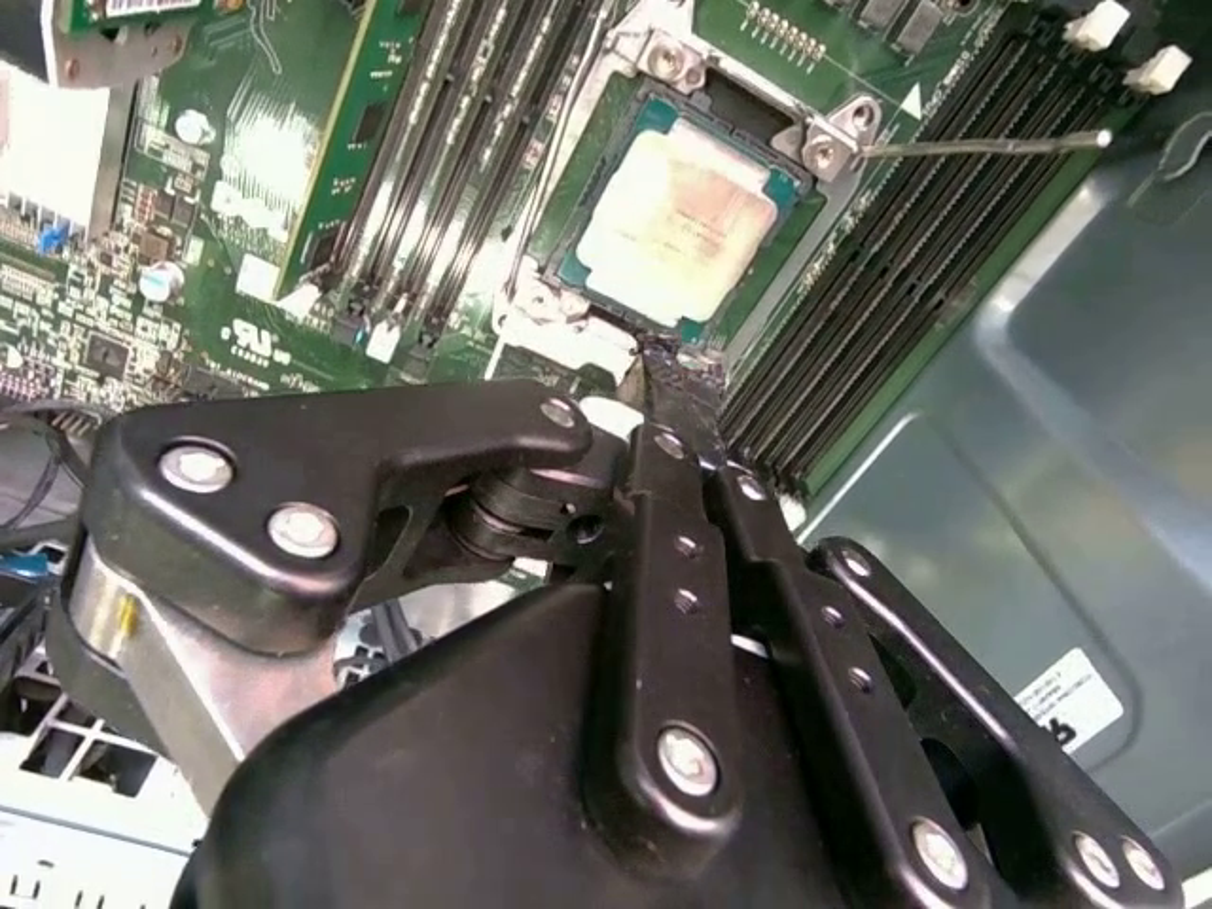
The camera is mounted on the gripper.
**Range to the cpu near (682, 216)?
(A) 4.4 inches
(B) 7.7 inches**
(B) 7.7 inches

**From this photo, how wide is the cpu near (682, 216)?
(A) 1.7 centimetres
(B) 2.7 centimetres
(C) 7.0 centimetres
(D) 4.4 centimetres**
(D) 4.4 centimetres

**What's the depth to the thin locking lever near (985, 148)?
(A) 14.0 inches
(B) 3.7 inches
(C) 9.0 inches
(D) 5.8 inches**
(D) 5.8 inches

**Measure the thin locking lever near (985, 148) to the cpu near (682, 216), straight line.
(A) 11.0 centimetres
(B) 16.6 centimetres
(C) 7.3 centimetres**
(C) 7.3 centimetres

